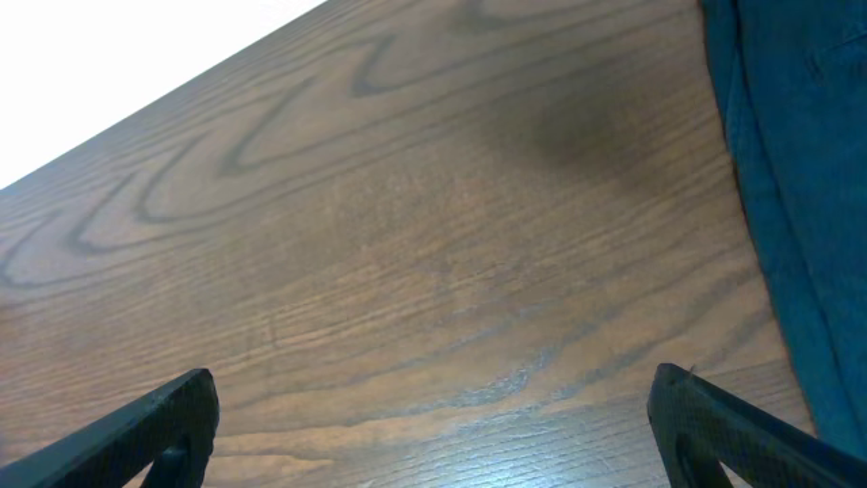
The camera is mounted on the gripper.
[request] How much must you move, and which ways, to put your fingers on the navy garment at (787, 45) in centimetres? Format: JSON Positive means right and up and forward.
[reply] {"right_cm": 18.9, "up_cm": 7.0, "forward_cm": 18.4}
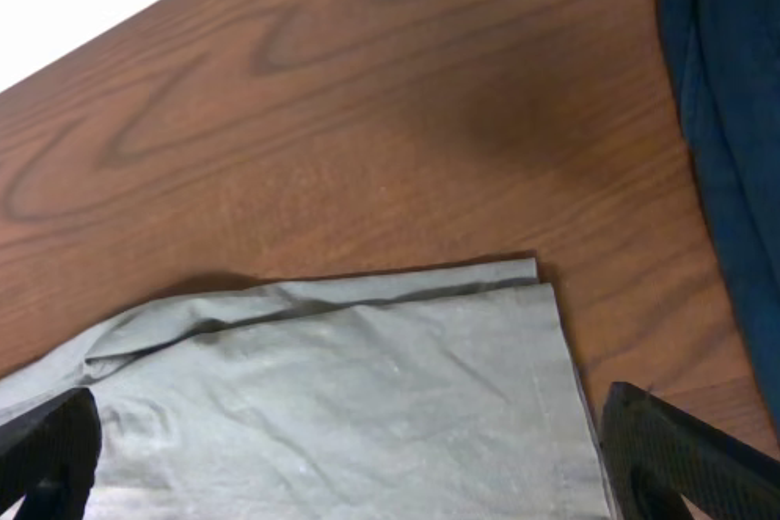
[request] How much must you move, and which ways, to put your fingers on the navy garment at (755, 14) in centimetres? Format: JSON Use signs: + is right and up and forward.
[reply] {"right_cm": 19.0, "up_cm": 7.0, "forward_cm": 18.8}
